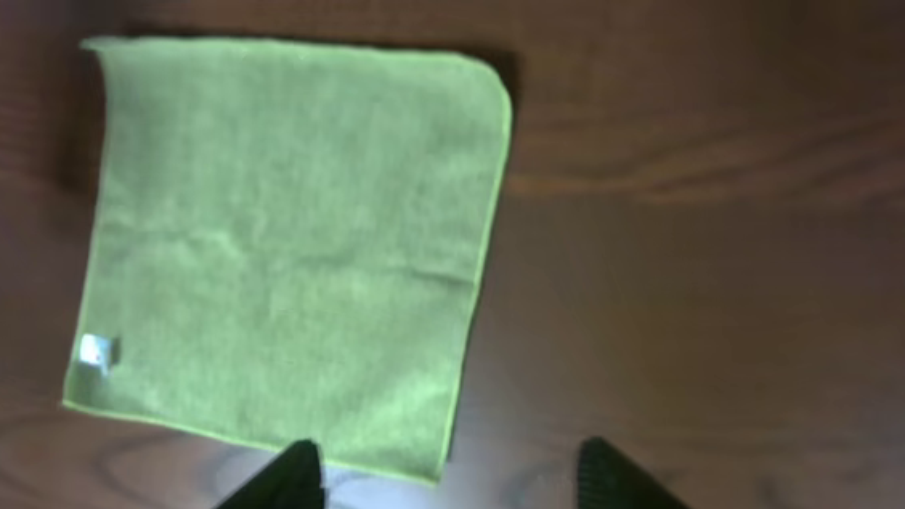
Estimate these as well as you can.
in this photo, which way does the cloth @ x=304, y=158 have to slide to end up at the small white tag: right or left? left
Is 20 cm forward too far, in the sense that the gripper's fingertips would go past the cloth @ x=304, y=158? no
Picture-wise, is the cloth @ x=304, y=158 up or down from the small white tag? up
